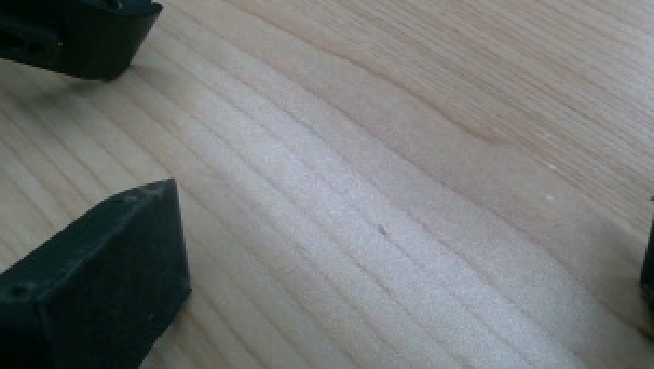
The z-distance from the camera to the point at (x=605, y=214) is 9.7 centimeters.
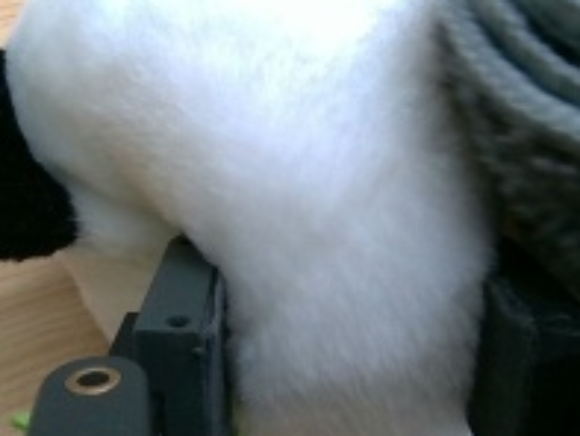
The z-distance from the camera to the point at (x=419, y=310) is 8.5 centimeters.
